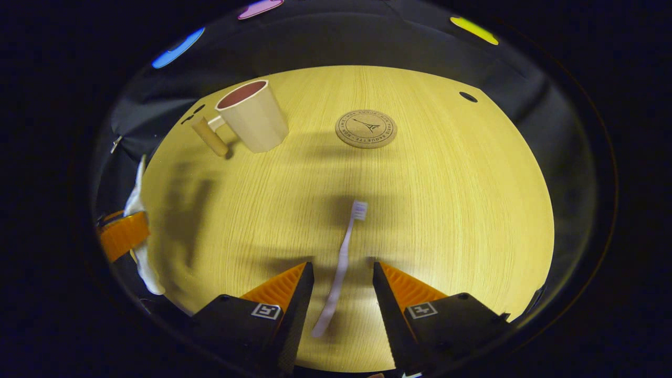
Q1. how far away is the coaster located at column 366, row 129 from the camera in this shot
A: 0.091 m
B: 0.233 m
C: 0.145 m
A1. B

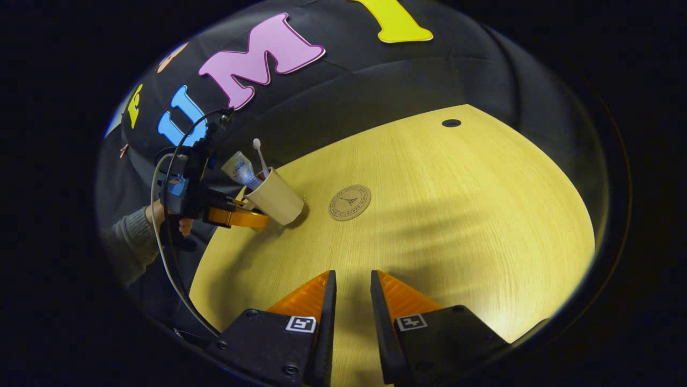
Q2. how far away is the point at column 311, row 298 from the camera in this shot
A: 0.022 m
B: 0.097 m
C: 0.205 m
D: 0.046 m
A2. B

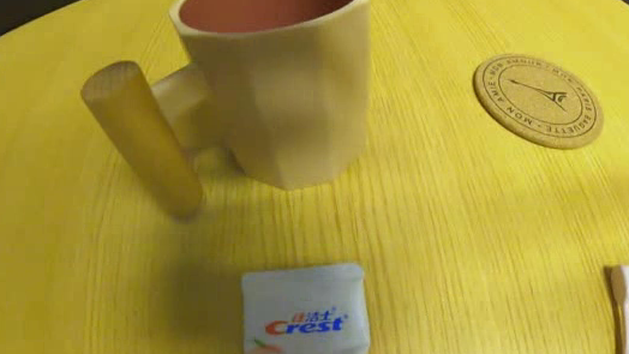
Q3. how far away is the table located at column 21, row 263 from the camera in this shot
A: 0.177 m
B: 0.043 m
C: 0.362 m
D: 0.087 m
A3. A

